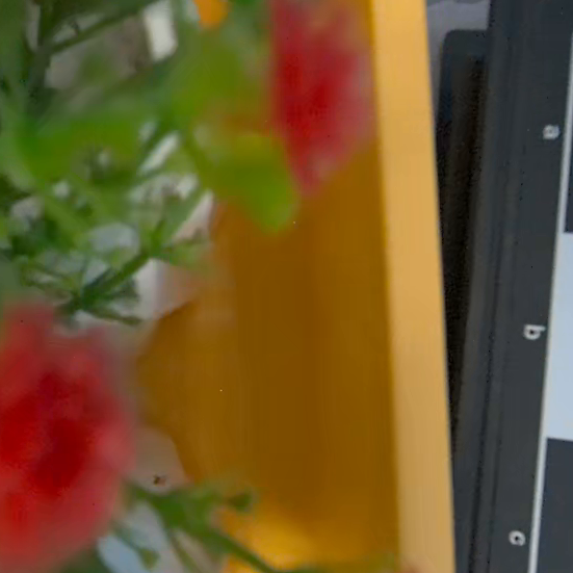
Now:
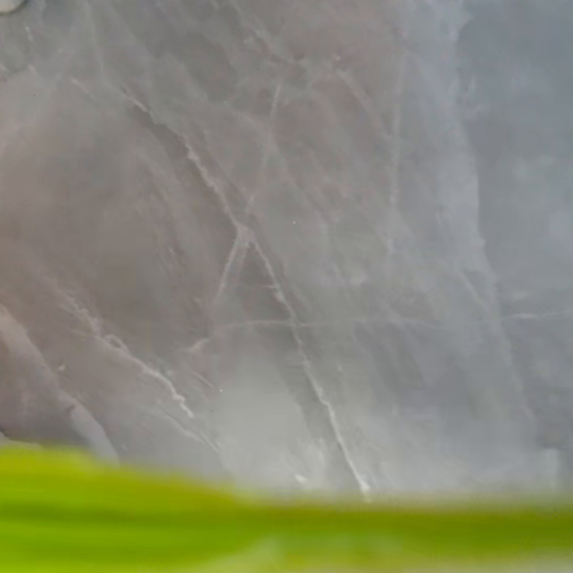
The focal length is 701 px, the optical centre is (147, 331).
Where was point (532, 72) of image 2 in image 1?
out of view
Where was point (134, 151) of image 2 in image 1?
out of view
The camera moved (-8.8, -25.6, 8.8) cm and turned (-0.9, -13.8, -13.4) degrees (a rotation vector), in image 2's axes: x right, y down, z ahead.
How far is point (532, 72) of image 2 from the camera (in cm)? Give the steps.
Same point in image 1: out of view, so can't triangulate
Depth by eye ≈ 14.5 cm
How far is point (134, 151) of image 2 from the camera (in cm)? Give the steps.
Same point in image 1: out of view, so can't triangulate
Depth by eye ≈ 17.6 cm
